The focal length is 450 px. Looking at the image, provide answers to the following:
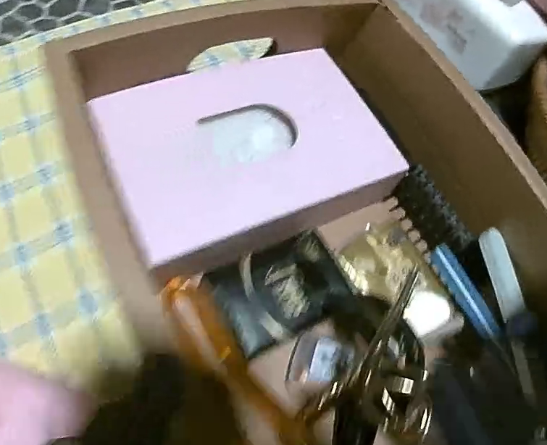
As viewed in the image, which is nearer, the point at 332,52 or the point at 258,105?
the point at 258,105

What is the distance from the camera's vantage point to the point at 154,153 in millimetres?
244

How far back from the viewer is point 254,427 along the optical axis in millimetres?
217

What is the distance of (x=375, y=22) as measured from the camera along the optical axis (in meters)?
0.31

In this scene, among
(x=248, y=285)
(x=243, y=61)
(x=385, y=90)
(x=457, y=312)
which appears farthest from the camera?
(x=385, y=90)

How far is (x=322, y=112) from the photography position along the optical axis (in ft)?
0.95

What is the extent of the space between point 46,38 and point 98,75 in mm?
146

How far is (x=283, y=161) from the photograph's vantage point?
26.3 centimetres

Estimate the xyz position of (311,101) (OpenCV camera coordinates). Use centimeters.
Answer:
(2.4, -8.1, 29.1)

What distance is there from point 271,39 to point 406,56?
0.319 ft

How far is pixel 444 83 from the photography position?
0.917ft

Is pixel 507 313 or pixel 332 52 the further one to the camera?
pixel 332 52

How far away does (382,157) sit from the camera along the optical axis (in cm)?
28.4

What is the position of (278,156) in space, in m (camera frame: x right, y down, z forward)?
(0.003, -0.039, 0.264)

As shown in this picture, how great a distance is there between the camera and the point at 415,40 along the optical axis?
0.29 metres

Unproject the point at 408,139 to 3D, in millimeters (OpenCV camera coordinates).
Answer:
(100, -63, 321)

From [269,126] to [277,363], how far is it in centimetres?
14.5

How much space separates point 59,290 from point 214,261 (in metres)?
0.09

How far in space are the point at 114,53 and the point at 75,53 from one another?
25mm

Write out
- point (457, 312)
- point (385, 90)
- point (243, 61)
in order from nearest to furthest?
point (457, 312), point (243, 61), point (385, 90)

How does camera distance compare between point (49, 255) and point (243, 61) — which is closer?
point (49, 255)

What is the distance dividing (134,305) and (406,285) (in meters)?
0.16

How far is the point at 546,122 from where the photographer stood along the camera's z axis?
331 millimetres
